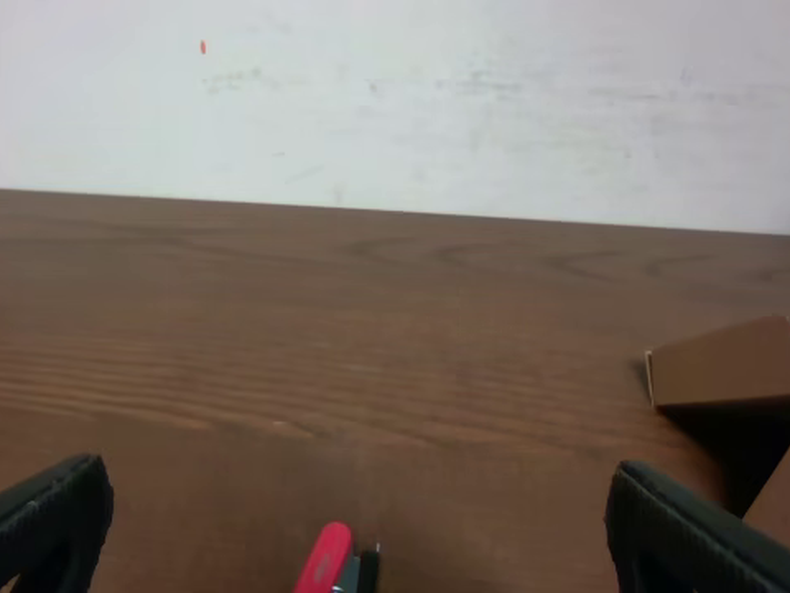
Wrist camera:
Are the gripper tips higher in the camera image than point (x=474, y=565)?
yes
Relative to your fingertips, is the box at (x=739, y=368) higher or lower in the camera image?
higher
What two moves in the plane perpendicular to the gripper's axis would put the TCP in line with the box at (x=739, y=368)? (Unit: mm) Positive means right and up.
[204, -84]
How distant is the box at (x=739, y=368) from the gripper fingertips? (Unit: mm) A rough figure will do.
275
